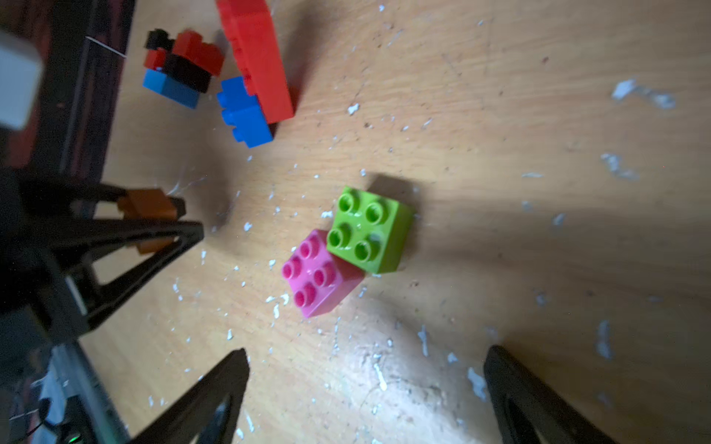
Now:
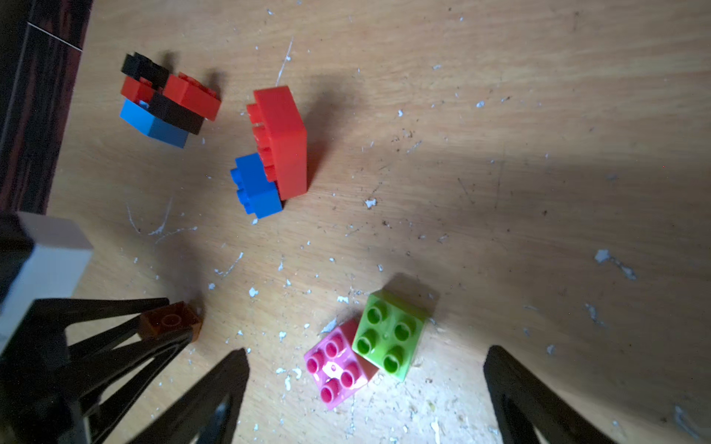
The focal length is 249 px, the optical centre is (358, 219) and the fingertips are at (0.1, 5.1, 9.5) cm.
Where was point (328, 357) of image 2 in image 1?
[302, 259]
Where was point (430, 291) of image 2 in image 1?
[414, 185]
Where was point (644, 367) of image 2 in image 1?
[693, 217]
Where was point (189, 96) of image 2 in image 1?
[193, 47]
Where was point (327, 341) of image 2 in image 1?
[302, 243]
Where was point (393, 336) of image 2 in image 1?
[365, 223]
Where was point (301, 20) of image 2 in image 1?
out of view
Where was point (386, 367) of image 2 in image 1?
[357, 255]
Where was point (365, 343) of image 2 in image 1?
[337, 235]
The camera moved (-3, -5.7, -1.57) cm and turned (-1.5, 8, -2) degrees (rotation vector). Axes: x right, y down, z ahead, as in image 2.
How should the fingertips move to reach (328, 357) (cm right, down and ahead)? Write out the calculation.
In image 1: (302, 259)
Lens distortion: small
With the camera's turn undone = (302, 259) rotated by (1.5, -8, 2) degrees = (263, 251)
Parallax in y = 251 - 357 = -106 px
Pixels from centre = 251 - 219 = 32 px
Depth = (focal length * move down - pixels from centre * move ahead) / parallax = (249 * (-5.7) - 32 * (-1.57)) / (-106) = (-1419.3 - (-50.24)) / (-106) = -1369.06 / (-106) = 12.9 cm
Right of the camera ~ -1.6 cm
Down from the camera ~ 6.7 cm
Offset = (right, down, depth) - fingertips = (-1.6, 6.7, 12.9) - (0.1, 5.1, 9.5) = (-1.7, 1.6, 3.4) cm
Between the fingers? no
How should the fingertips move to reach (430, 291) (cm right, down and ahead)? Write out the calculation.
In image 1: (414, 185)
Lens distortion: small
With the camera's turn undone = (414, 185) rotated by (1.5, -8, 2) degrees = (380, 180)
Parallax in y = 180 - 291 = -111 px
Pixels from centre = 180 - 219 = -39 px
Depth = (focal length * move down - pixels from centre * move ahead) / parallax = (249 * (-5.7) - (-39) * (-1.57)) / (-111) = (-1419.3 - 61.23) / (-111) = -1480.53 / (-111) = 13.3 cm
Right of the camera ~ 3.8 cm
Down from the camera ~ 3.6 cm
Offset = (right, down, depth) - fingertips = (3.8, 3.6, 13.3) - (0.1, 5.1, 9.5) = (3.7, -1.5, 3.8) cm
Between the fingers? no
